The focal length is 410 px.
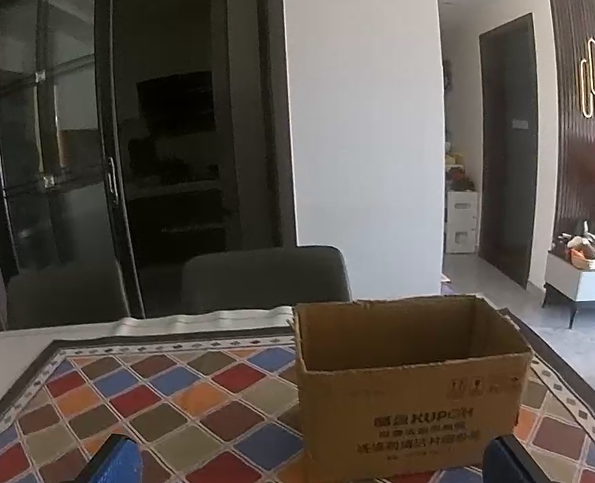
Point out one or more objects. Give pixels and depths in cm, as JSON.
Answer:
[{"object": "open-topped brown cardboard box", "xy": [411, 402], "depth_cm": 35.0}]

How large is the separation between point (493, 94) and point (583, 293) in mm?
1973

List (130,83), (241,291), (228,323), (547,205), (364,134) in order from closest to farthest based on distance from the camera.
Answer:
(228,323), (241,291), (364,134), (130,83), (547,205)

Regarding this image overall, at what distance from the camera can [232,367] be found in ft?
2.097

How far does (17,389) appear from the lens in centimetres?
59.0

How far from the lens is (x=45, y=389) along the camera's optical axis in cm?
59.0

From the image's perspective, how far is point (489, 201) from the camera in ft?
11.342

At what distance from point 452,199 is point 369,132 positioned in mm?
2373

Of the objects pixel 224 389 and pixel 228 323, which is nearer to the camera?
pixel 224 389

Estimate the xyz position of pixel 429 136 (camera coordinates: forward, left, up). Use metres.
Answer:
(1.537, -0.506, 0.429)

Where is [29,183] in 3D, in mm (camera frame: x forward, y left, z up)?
(1648, 1250, 331)

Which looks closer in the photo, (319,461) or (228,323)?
(319,461)

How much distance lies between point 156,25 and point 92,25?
0.959 feet

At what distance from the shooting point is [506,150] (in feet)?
10.506

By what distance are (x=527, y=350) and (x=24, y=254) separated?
2.091 meters

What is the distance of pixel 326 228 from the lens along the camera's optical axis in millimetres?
1609

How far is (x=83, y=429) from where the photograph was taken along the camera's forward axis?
1.592 ft

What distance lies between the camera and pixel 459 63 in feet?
11.960
